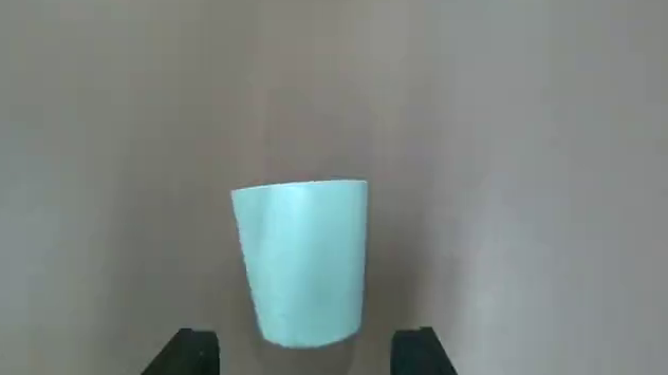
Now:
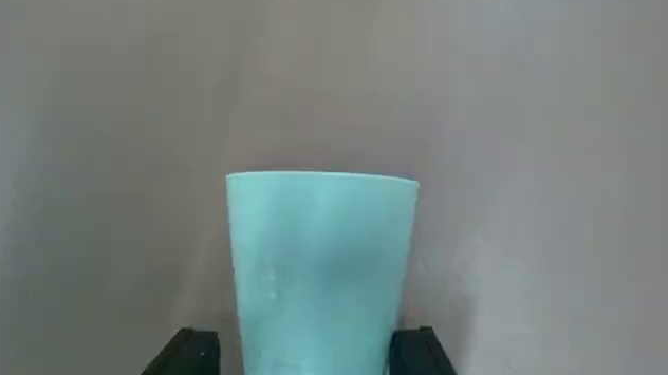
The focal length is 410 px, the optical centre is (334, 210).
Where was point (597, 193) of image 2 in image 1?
[509, 172]
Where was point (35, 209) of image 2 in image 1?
[97, 234]
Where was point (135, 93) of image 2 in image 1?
[159, 139]
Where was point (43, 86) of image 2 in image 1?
[92, 142]
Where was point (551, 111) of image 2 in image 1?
[468, 113]
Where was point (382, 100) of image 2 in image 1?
[340, 122]
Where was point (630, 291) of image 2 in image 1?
[541, 243]
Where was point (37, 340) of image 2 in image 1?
[110, 329]
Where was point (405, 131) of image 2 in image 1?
[360, 143]
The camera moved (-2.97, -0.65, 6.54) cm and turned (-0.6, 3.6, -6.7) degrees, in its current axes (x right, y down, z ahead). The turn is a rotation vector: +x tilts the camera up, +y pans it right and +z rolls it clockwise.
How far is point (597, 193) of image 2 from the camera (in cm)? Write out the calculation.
Same point in image 1: (509, 172)
Lens distortion: small
Without the rotation = (509, 172) rotated by (0.6, -3.6, 6.7) degrees = (483, 187)
Shift in x = 483 − 597 = -114 px
Pixels from centre = 483 − 334 = 149 px
Depth = (focal length × move right − pixels from centre × move ahead) / shift = (410 × (-2.97) − 149 × 6.54) / (-114) = (-1217.7 − 974.46) / (-114) = -2192.16 / (-114) = 19.2 cm
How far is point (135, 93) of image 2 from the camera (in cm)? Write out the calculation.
Same point in image 1: (159, 139)
Lens distortion: small
Without the rotation = (159, 139) rotated by (0.6, -3.6, 6.7) degrees = (137, 110)
Shift in y = 110 − 93 = 17 px
Pixels from centre = 110 − 210 = -100 px
Depth = (focal length × move down − pixels from centre × move ahead) / shift = (410 × (-0.65) − (-100) × 6.54) / 17 = (-266.5 − (-654)) / 17 = 387.5 / 17 = 22.8 cm
